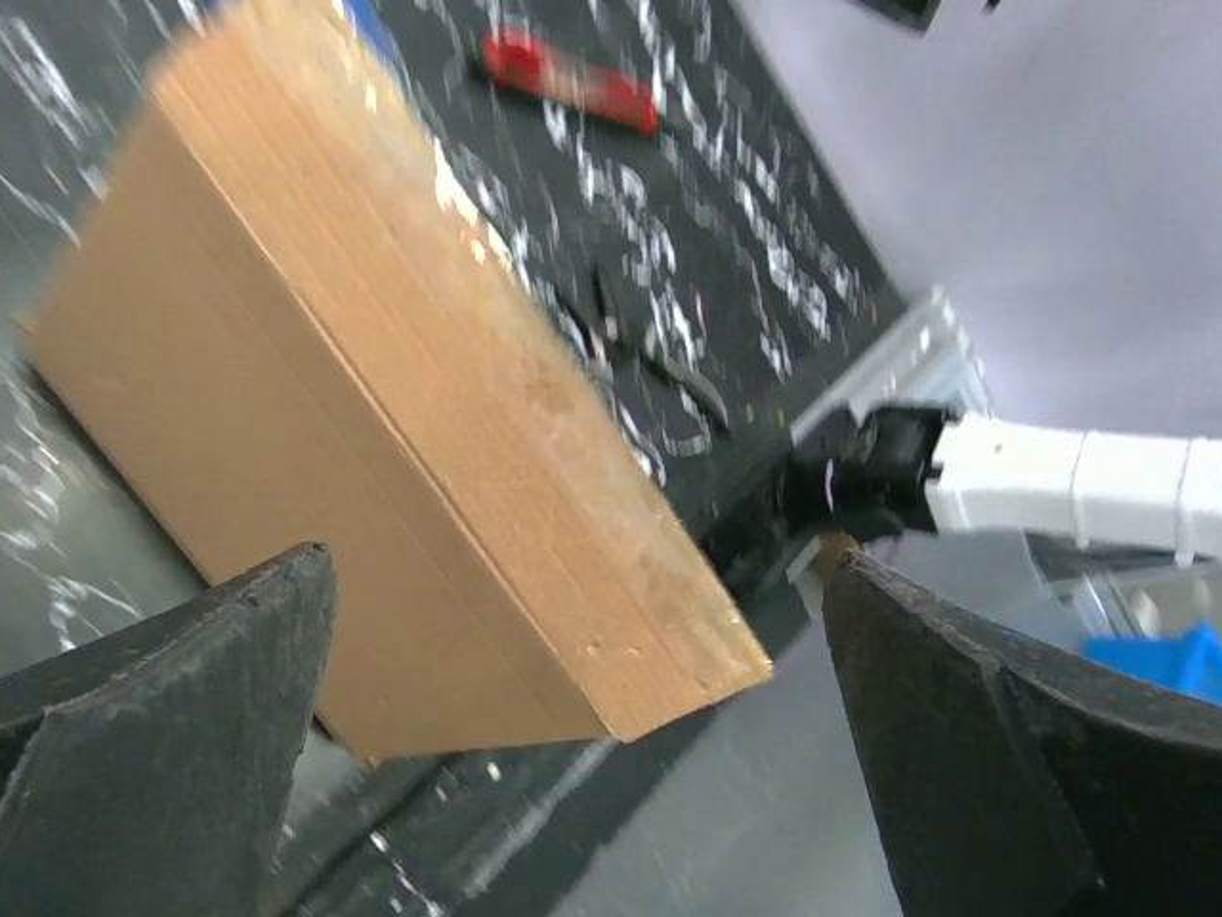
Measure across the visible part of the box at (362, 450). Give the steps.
Physical size ~ 24.8 cm
Edge pixels: (141, 111), (552, 740)
Apparent size = sqrt((552 - 141)**2 + (740 - 111)**2) = 751 px
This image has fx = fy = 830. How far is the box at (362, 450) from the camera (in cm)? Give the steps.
Depth = focal length * physical size / apparent size = 830 * 24.8 / 751 = 27.4 cm
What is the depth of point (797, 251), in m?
0.720
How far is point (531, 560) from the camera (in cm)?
26.8
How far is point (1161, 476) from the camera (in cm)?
45.0
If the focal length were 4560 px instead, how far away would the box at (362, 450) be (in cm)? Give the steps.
Depth = focal length * physical size / apparent size = 4560 * 24.8 / 751 = 150.6 cm
